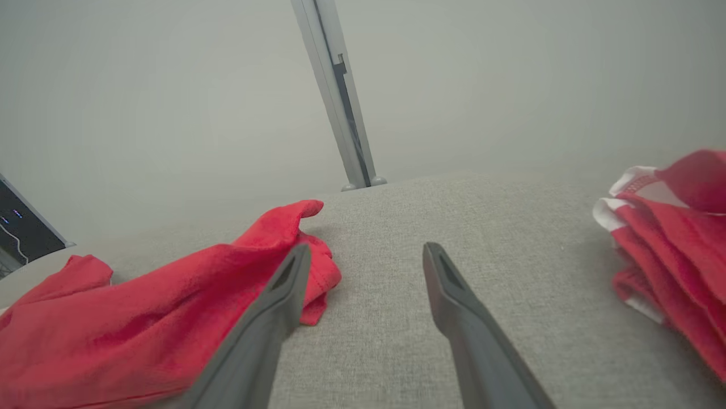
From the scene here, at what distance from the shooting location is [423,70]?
0.53 meters

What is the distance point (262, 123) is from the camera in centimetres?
61.5

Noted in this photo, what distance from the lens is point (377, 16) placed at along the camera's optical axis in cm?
48.8

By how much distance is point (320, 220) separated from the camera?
12.24 inches

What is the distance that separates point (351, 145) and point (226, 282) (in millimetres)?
510

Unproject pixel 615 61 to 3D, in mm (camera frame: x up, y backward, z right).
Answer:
(295, -479, 455)

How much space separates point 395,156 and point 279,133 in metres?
0.26

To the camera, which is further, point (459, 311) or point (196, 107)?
point (196, 107)

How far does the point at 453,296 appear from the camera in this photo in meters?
0.08

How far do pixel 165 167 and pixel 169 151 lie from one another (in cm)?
5.4

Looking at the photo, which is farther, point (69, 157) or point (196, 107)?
point (69, 157)

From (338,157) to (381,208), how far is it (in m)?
0.38

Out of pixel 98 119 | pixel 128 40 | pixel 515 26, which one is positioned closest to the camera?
pixel 515 26

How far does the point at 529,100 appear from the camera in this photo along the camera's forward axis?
53.6 centimetres

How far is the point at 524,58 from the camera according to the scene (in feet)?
1.63

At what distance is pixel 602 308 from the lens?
0.15 meters

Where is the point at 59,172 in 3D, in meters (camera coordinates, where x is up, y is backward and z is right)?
(0.146, -0.740, -0.830)

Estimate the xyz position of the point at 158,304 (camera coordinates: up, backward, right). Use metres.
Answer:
(-0.043, -0.154, -0.112)

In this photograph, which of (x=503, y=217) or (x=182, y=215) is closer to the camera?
(x=503, y=217)

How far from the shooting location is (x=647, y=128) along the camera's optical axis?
1.753 ft

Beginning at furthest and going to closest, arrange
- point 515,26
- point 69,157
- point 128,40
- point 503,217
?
1. point 69,157
2. point 128,40
3. point 515,26
4. point 503,217

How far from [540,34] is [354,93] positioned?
1.130 ft

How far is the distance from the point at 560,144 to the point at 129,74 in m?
0.92
